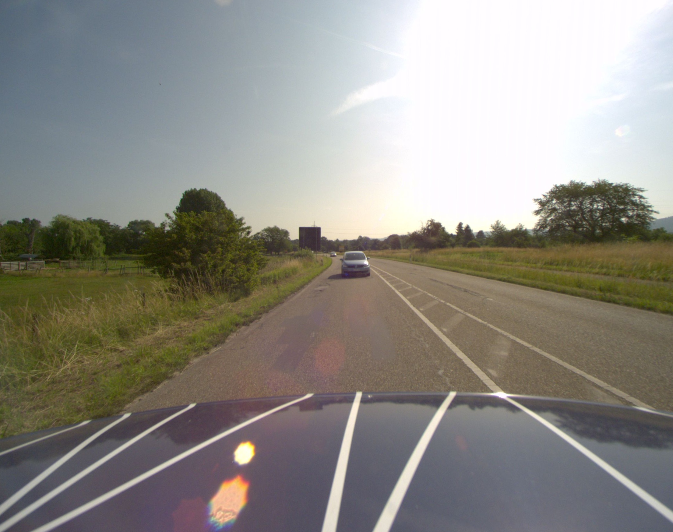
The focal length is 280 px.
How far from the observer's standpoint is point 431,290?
10606 millimetres

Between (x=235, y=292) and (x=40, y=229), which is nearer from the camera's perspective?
(x=235, y=292)

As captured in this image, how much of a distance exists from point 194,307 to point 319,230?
106 ft

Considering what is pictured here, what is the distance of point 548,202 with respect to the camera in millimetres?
56864

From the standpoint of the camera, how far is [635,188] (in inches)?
1956

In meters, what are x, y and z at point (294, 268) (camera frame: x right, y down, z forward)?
(-3.01, 0.17, 20.72)

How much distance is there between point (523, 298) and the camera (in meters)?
8.27

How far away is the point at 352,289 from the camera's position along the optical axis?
12308 mm

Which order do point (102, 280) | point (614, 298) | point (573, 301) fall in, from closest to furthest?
1. point (573, 301)
2. point (614, 298)
3. point (102, 280)

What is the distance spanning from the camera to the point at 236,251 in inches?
473

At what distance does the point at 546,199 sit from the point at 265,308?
7331cm

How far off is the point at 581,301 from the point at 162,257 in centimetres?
1438

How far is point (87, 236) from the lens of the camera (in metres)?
81.3

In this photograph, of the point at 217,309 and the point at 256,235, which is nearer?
the point at 217,309

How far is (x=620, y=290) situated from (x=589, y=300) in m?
3.28

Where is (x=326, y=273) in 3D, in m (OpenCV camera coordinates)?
(-0.75, 0.54, 22.41)

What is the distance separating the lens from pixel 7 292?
25.7m

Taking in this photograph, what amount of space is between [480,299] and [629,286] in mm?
5185

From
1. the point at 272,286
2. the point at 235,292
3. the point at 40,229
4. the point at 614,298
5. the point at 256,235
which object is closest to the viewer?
the point at 614,298

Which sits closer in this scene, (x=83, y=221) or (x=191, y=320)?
(x=191, y=320)

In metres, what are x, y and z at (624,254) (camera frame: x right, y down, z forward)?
(18.38, -0.70, 16.17)

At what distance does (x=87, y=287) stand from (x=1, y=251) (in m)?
52.8

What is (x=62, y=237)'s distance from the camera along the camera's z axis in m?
78.4
